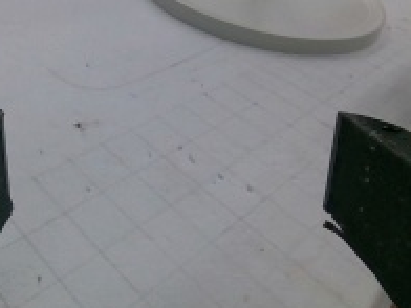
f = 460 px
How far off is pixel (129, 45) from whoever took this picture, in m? 0.299 m
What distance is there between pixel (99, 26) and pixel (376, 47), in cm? 21.5 cm
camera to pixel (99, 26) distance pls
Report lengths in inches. 12.2 in
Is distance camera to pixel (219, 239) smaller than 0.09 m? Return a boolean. False
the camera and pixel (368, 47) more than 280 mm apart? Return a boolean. True
